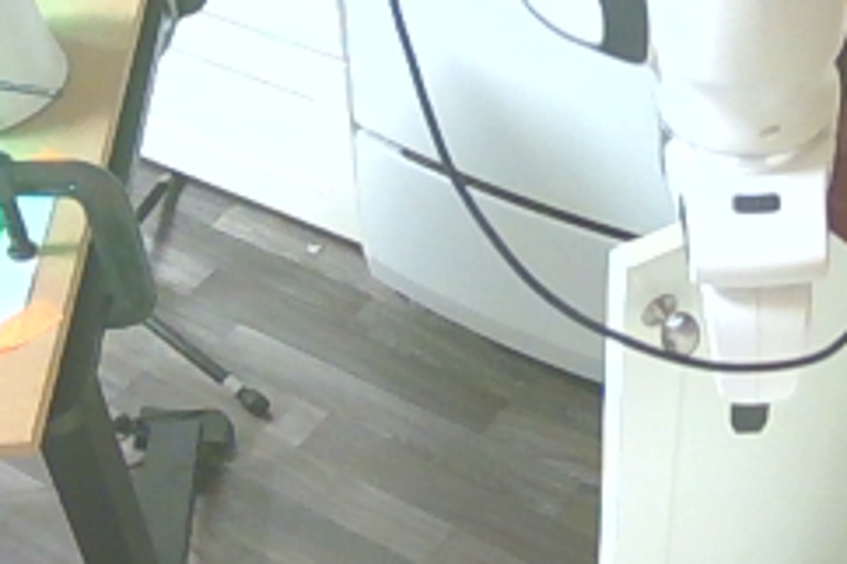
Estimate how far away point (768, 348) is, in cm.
63.9
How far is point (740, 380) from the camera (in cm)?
65.3
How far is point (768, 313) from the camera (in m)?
0.630
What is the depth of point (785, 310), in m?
0.630
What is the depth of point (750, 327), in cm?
63.3
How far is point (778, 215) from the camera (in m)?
0.624
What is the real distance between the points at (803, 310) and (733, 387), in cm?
5.7
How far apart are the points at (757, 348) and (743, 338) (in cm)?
0.9
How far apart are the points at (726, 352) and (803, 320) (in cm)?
3.9
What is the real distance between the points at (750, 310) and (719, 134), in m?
0.082
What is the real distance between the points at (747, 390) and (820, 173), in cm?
11.2
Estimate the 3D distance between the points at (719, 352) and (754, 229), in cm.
6.4
